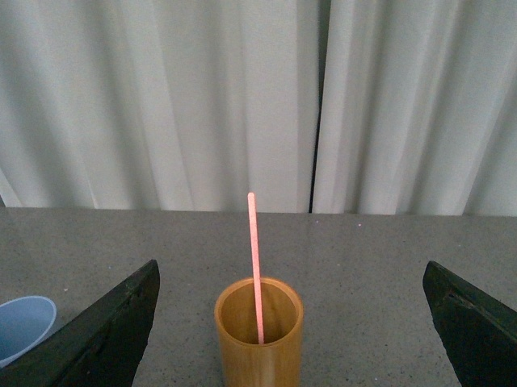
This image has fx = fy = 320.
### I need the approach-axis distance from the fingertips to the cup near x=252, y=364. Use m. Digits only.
0.083

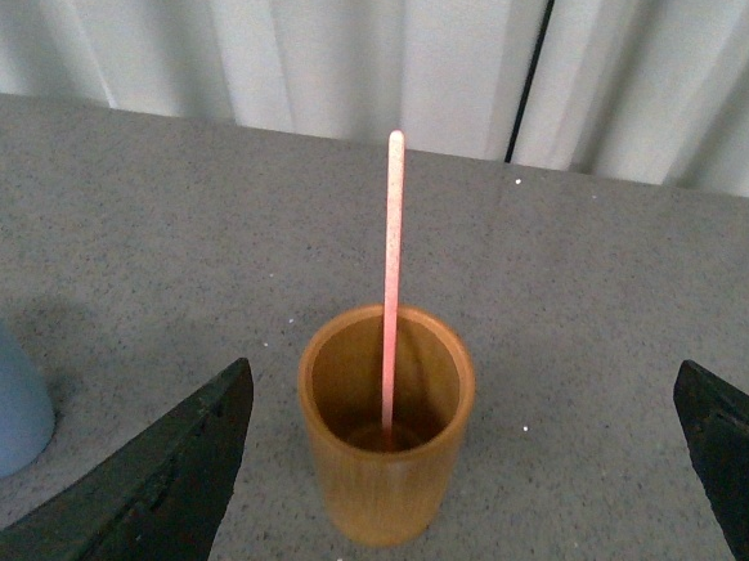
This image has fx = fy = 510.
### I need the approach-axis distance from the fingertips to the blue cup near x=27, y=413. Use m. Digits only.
0.129

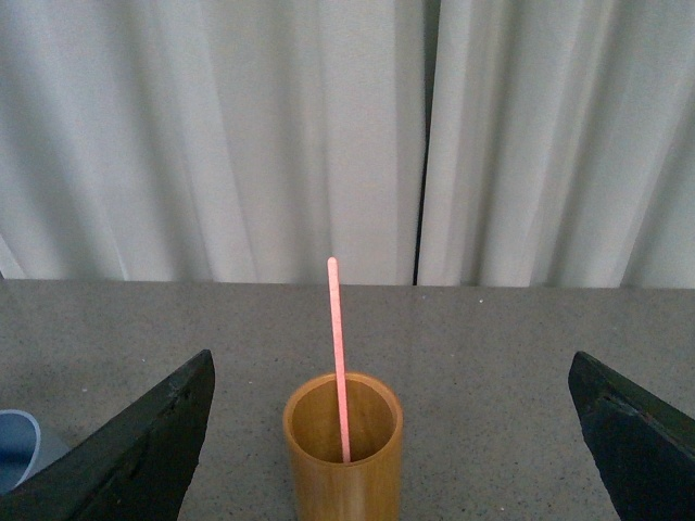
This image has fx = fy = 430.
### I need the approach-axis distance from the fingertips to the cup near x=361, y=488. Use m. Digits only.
0.083

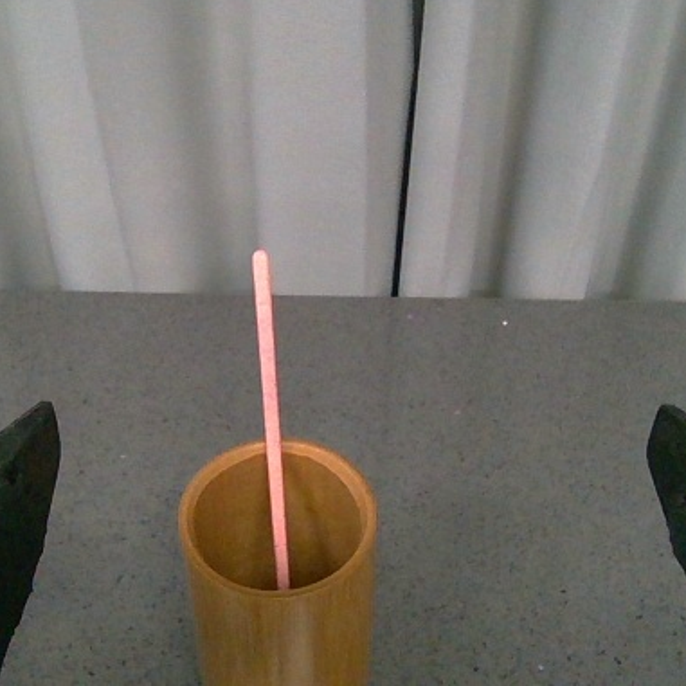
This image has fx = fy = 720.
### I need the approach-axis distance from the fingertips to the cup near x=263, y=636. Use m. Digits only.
0.082

